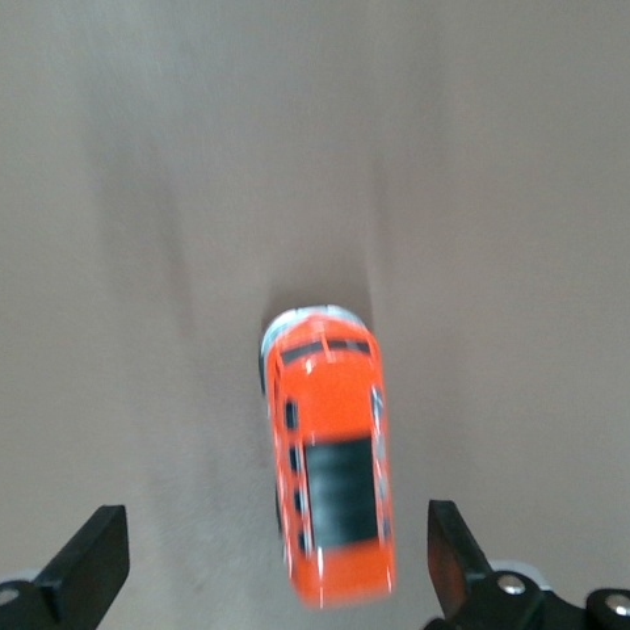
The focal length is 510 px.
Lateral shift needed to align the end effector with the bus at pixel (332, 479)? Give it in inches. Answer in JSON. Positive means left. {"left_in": -0.7}
